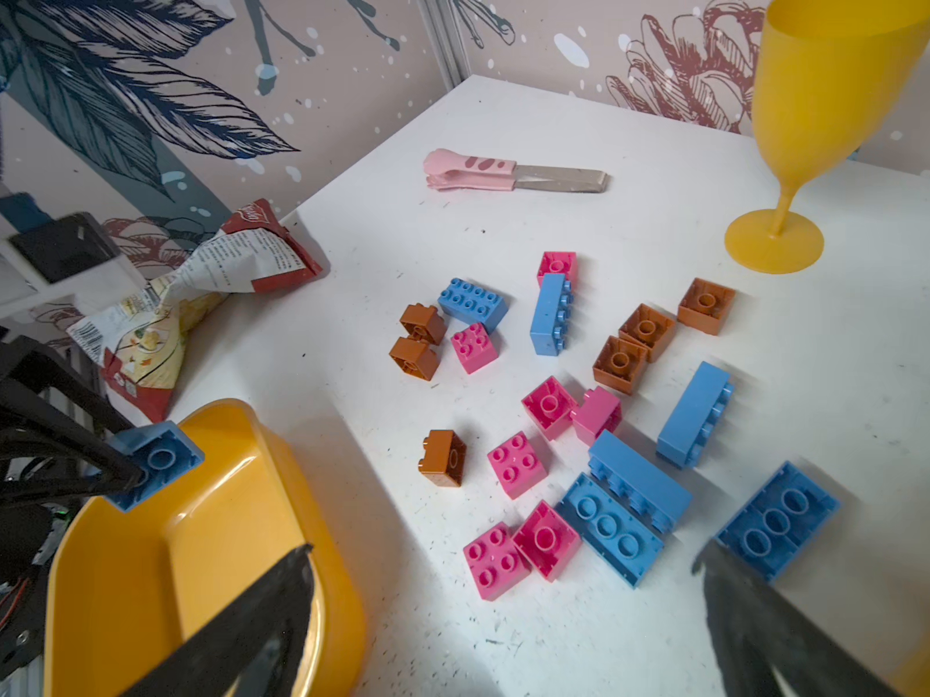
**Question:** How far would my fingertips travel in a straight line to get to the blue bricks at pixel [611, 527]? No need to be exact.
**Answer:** 184 mm.

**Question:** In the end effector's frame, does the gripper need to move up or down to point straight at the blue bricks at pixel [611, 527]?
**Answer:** Down.

